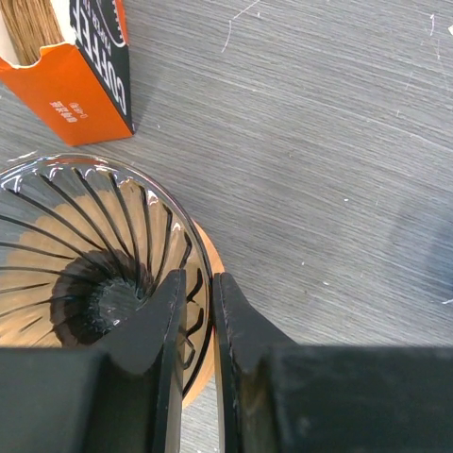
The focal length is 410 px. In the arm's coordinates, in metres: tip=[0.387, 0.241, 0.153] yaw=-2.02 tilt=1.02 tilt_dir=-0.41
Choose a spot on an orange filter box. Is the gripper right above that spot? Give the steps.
Orange filter box: pixel (74, 85)
Going straight down, the gripper lands at: (198, 281)
Offset right in the image ≈ -0.074 m
Offset up in the image ≈ 0.109 m
Image right, in the arm's axes = (cos(yaw), sin(yaw)) = (cos(-2.02), sin(-2.02)) = (-0.434, -0.901)
Image up, in the arm's axes = (-sin(yaw), cos(yaw)) = (0.901, -0.434)
Move = offset right × image right + offset up × image up = -0.074 × (-0.434, -0.901) + 0.109 × (0.901, -0.434) = (0.130, 0.019) m
Target = tip + move = (0.387, 0.241) + (0.130, 0.019) = (0.517, 0.260) m
Distance to move = √(0.130² + 0.019²) = 0.131 m
Lined up (within 0.02 m)? 0.131 ≥ 0.02, so no
